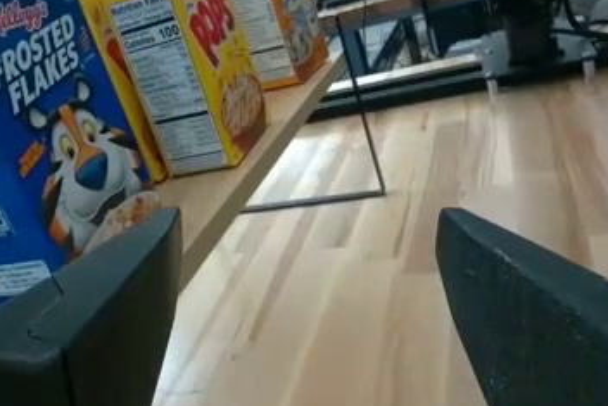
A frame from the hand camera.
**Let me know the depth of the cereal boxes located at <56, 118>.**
Roughly 8.0 in

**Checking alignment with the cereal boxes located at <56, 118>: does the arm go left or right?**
Left

